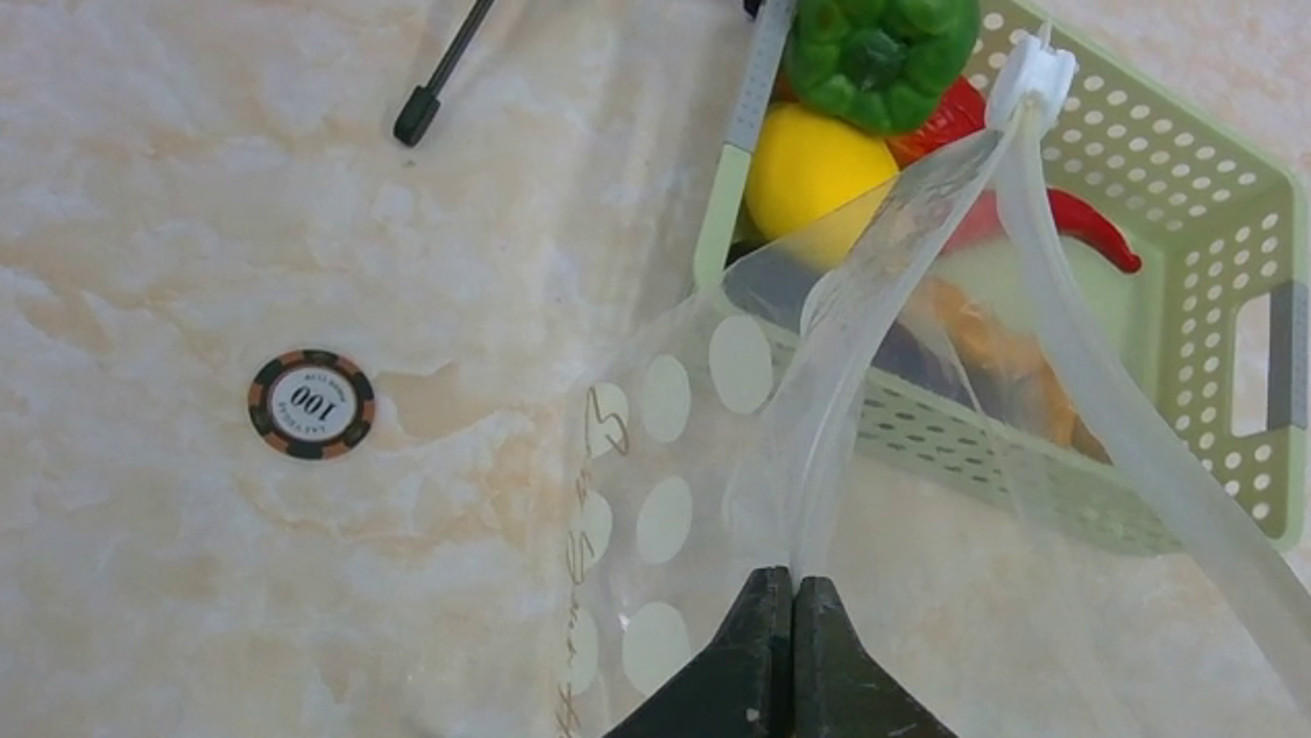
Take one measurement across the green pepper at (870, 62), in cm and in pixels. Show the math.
Real span ~ 7.1 cm
Edge pixels: (780, 62), (966, 62)
Apparent span = 966 - 780 = 186 px
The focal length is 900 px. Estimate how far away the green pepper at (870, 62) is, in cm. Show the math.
Depth = focal length * real span / apparent span = 900 * 7.1 / 186 = 34.4 cm
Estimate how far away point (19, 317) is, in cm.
28.1
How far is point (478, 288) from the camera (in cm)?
34.7
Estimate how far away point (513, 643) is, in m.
0.325
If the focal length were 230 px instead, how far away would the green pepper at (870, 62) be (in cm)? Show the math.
Depth = focal length * real span / apparent span = 230 * 7.1 / 186 = 8.8 cm
